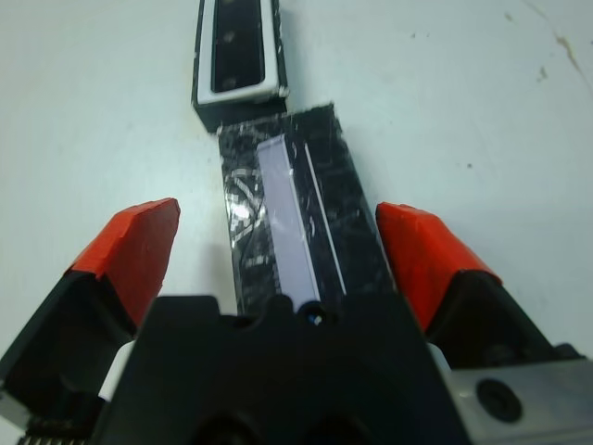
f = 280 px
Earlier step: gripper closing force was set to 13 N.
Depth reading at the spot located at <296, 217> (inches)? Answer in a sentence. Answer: Its depth is about 4.1 in.
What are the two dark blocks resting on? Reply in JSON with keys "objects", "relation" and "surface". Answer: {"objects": "two dark blocks", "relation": "on", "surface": "white tabletop"}
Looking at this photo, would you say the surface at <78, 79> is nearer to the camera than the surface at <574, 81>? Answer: No.
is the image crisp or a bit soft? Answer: a bit soft
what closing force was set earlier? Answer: 13 N
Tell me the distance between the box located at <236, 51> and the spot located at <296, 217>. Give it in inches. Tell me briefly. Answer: Roughly 4.3 in.
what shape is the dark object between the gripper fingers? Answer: rectangular block
